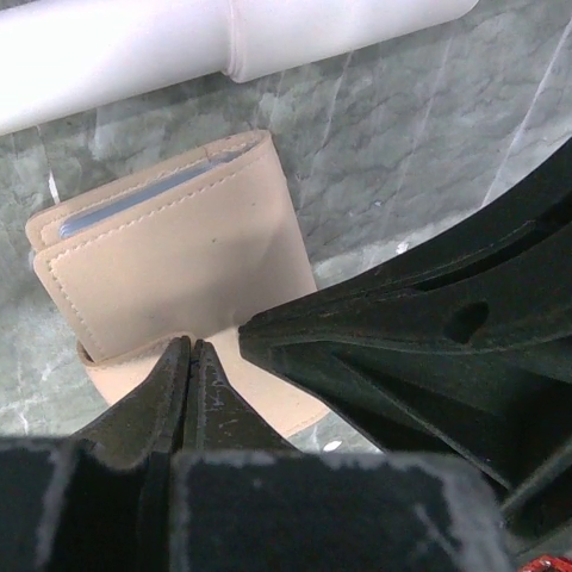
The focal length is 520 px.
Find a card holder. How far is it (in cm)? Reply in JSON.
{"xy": [174, 262], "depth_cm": 14.6}
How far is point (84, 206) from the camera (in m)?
0.140
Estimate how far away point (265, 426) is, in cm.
8.5
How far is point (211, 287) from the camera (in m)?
0.154
